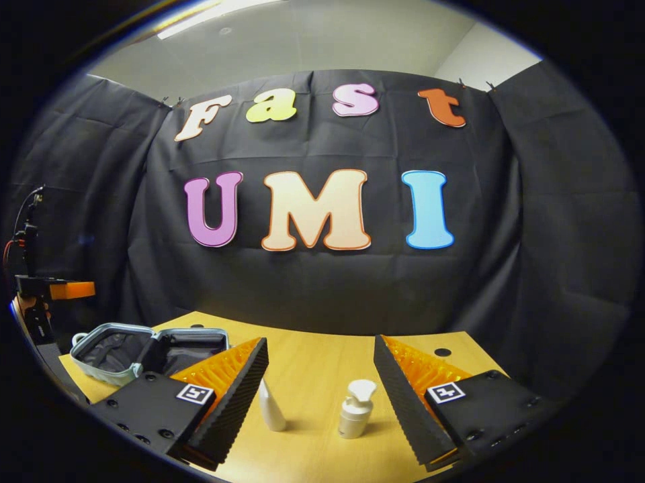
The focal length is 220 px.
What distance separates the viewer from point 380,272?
27.30 inches

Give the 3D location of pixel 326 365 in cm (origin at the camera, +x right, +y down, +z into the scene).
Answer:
(1.0, 39.5, 51.7)

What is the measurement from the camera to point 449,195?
68.7 cm

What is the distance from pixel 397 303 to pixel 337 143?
0.722 m

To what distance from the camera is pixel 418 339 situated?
627 millimetres

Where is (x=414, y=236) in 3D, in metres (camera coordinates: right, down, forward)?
(0.312, -0.021, 0.689)

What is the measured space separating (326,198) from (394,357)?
0.678 meters

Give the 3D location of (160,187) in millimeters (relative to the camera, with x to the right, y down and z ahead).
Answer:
(-857, -334, 883)

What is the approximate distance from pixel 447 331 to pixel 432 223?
0.471 metres

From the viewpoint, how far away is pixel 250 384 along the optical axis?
0.302 feet

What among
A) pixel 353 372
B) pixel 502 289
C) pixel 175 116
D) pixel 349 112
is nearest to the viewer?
pixel 353 372

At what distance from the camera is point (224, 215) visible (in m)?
0.786

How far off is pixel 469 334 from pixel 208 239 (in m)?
1.143

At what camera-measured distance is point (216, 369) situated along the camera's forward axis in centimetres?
8.9

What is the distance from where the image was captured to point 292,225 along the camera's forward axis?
74.6 cm

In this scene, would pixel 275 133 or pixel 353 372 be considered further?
pixel 275 133

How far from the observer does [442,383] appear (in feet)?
0.236

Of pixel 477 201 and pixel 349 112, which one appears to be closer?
pixel 477 201

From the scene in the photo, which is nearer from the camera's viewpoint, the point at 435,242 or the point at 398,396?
the point at 398,396

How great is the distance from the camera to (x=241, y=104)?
90.2 cm

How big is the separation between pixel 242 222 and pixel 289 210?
0.193 metres

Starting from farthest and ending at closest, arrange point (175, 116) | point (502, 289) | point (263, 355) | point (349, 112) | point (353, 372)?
point (175, 116)
point (349, 112)
point (502, 289)
point (353, 372)
point (263, 355)

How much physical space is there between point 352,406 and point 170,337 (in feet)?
1.841
